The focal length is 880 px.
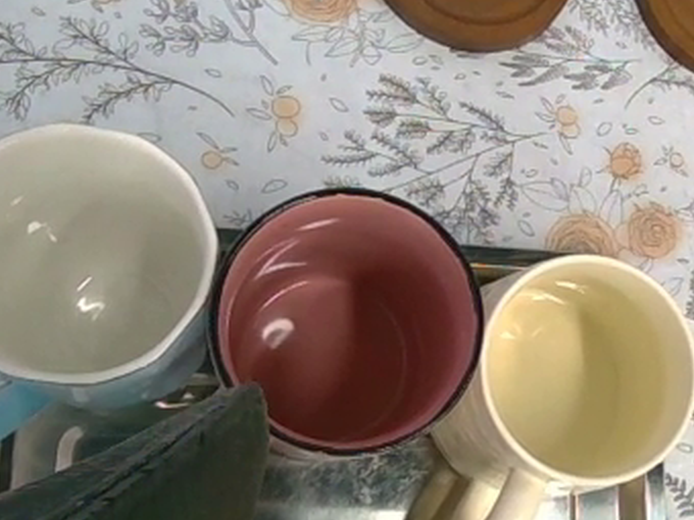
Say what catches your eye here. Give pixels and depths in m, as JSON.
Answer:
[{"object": "light blue cup", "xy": [68, 255], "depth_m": 0.366}, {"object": "cream-yellow cup", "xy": [588, 370], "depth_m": 0.403}, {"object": "pink cup", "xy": [350, 321], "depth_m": 0.400}]

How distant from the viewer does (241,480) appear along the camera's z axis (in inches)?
5.64

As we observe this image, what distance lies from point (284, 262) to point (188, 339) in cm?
8.5

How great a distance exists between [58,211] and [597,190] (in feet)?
0.810

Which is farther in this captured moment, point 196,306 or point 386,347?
point 386,347

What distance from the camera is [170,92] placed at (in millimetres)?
422

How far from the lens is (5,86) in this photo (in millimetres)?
415

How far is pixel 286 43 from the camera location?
1.421 feet

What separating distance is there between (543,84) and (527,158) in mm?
42

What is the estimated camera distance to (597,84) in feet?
1.467

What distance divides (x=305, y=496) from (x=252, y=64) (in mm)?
199

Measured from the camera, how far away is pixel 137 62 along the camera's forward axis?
0.423 meters

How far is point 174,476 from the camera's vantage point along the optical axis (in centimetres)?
11.6

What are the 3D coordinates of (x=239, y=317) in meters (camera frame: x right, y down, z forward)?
(-0.037, 0.021, 0.332)

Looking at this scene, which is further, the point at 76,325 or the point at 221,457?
the point at 76,325

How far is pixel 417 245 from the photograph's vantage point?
12.38 inches

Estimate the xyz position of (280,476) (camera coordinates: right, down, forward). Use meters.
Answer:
(-0.027, 0.093, 0.385)
